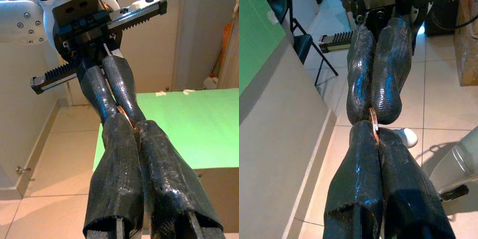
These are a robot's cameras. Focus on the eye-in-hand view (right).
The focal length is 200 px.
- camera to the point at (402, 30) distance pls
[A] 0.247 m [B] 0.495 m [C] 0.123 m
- C
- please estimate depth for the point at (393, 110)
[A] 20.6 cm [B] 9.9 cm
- B
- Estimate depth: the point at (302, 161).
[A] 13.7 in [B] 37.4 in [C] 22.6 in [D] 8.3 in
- B
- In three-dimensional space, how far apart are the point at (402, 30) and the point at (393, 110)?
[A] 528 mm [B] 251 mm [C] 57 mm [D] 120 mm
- C
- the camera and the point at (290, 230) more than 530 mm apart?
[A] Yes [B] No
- A
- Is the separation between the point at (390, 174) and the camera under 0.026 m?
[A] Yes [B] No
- B
